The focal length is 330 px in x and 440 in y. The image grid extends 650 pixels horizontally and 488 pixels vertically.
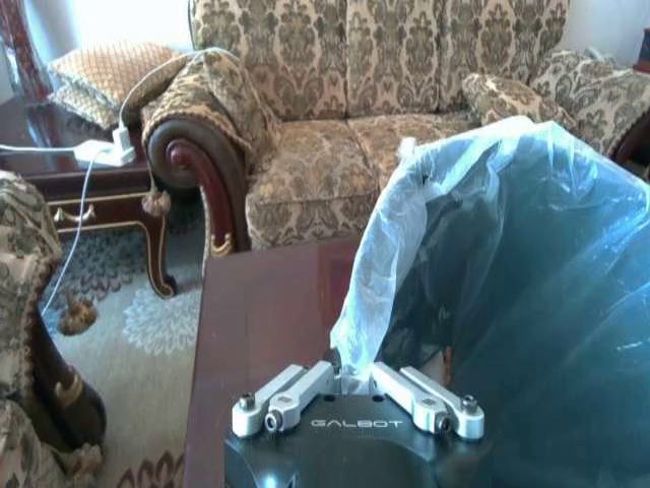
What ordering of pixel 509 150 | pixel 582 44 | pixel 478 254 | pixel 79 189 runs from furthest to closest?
pixel 582 44
pixel 79 189
pixel 478 254
pixel 509 150

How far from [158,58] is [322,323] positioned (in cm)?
133.1

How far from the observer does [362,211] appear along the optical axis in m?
1.33

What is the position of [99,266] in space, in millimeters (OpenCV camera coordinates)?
(-1132, 73, 1605)

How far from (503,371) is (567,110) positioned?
1.81m

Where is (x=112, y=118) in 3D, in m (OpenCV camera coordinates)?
(-0.905, -0.400, 1.361)

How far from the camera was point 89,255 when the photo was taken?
5.411ft

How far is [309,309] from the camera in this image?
0.77m

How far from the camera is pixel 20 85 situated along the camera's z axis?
154.3 cm

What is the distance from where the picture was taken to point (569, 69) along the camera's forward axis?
1734 mm

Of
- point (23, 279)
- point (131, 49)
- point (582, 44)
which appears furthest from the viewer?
point (582, 44)

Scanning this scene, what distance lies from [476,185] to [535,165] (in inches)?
1.75

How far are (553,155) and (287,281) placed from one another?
2.134 ft

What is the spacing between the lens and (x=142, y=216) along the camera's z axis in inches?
51.41

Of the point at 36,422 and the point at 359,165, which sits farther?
the point at 359,165

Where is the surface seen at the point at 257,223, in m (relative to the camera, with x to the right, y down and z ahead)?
(-0.279, -0.069, 1.273)

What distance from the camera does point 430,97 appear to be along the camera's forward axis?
5.944 feet

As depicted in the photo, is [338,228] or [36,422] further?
[338,228]

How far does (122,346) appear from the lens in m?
1.33

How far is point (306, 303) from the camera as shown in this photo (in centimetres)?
78.1

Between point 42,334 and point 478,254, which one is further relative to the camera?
point 42,334

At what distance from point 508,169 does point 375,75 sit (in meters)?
1.58

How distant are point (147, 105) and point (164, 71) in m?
0.18
